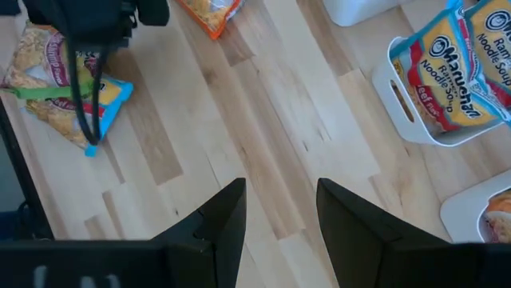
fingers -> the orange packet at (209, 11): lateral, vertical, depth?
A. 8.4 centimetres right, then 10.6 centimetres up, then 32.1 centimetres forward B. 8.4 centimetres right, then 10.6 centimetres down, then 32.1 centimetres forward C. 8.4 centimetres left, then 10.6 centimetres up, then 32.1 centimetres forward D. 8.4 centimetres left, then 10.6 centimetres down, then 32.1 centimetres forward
C
